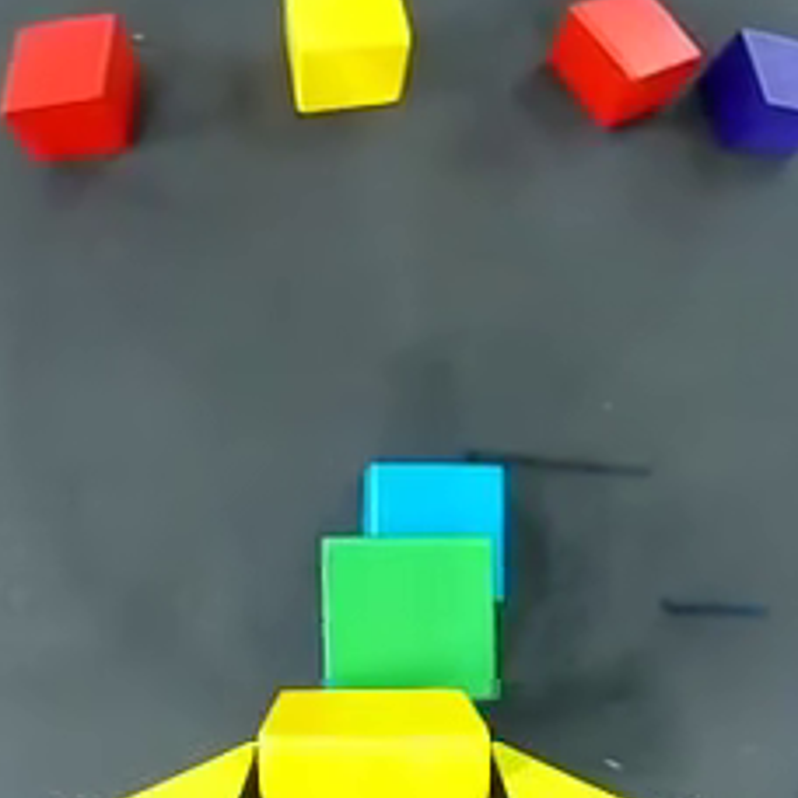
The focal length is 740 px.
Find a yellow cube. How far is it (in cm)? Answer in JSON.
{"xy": [344, 12], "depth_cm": 16.6}
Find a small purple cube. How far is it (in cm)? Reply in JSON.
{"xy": [764, 92], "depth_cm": 17.8}
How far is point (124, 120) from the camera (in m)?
0.182
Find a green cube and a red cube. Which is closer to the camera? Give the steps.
Green cube: at (404, 600), depth: about 12.8 cm
Red cube: at (71, 75), depth: about 15.8 cm
Comparison: 12.8 < 15.8
Closer: green cube
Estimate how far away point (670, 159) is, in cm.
20.5
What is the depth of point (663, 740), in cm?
19.1
